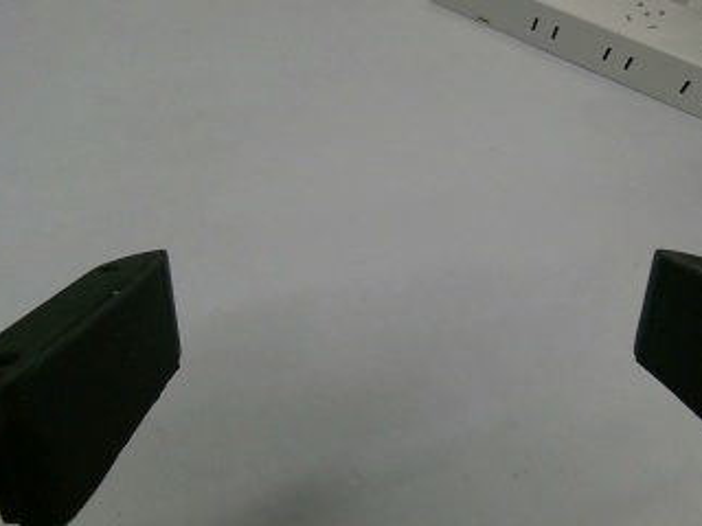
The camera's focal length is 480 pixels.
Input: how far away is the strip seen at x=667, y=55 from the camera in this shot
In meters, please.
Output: Approximately 0.236 m.
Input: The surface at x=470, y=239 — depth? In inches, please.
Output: It's roughly 7.2 in from the lens.
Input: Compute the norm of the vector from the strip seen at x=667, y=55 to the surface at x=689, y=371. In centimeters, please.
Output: ~22.8 cm
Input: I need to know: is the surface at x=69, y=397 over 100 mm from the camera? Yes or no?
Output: No.
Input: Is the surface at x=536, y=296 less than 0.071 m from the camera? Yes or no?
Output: No.
